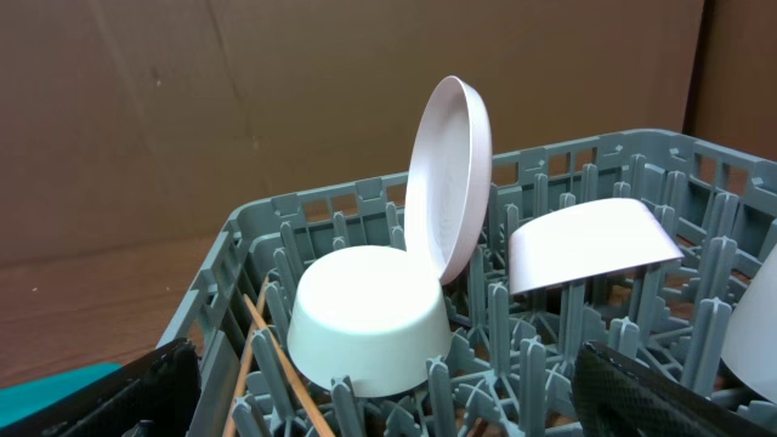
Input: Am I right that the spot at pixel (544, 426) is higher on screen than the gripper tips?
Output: no
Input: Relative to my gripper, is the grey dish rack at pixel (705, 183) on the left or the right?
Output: right
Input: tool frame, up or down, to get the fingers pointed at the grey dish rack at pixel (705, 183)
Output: down
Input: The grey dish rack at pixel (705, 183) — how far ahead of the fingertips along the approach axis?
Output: 292 millimetres
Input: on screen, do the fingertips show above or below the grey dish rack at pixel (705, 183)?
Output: below
